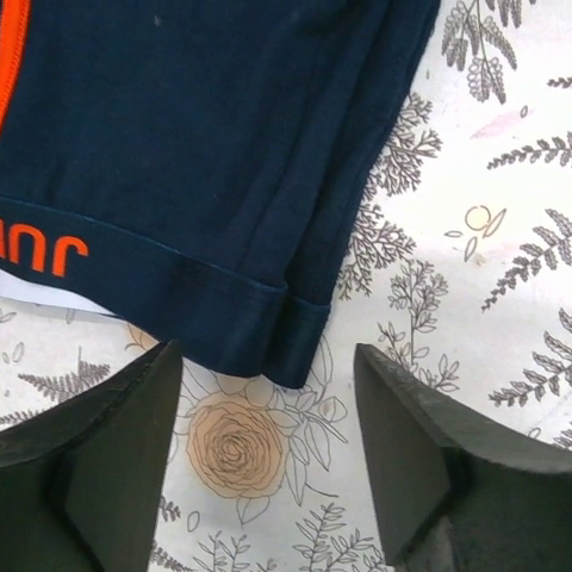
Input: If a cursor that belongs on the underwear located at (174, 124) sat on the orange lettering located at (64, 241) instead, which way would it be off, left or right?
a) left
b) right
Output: a
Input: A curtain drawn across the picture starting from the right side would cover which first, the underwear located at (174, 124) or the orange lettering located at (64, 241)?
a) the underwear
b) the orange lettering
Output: a
